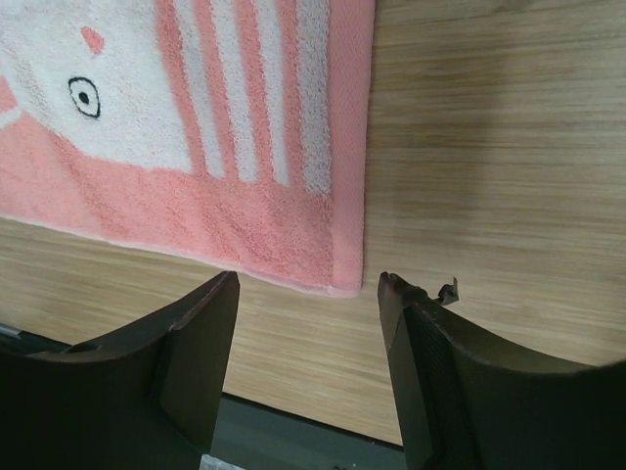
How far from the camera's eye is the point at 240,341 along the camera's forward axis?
251 mm

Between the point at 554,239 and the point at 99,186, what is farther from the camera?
the point at 99,186

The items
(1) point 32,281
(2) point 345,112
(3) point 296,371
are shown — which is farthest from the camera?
(1) point 32,281

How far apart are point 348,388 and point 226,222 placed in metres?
0.125

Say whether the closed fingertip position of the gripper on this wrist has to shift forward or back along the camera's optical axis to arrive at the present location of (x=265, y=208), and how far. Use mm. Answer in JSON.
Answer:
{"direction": "forward", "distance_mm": 31}

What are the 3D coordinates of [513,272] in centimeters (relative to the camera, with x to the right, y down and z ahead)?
(7.8, 1.5, 15.0)

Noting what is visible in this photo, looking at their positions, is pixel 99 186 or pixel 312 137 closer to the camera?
pixel 312 137

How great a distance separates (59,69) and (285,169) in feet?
0.404

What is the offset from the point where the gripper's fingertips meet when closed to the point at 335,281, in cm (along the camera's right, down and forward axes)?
(1.3, 0.5, 4.0)

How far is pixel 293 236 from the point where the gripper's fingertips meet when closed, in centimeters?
3.9

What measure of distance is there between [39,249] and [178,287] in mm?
132

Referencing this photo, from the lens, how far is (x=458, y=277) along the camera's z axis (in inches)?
6.36

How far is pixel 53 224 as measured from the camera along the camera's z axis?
0.261 metres

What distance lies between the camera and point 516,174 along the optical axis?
13.0 cm

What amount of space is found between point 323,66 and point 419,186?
56 mm

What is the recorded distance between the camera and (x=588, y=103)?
0.367 ft

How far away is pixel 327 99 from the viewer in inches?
5.56

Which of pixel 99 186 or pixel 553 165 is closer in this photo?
pixel 553 165

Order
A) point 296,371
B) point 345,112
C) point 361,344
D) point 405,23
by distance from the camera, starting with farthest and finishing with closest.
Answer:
1. point 296,371
2. point 361,344
3. point 345,112
4. point 405,23

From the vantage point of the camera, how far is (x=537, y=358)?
67mm

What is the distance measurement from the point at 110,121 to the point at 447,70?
158 millimetres

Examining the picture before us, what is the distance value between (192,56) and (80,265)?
7.82 inches

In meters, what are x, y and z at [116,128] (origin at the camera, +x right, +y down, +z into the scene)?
(-0.098, -0.053, 0.189)

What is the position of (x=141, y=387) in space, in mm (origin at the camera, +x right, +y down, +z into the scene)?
(-30, 27, 66)

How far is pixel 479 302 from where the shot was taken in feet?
0.537

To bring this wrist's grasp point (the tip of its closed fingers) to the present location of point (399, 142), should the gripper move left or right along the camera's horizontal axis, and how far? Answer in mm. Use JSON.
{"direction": "right", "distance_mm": 34}

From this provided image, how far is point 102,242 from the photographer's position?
0.250 meters
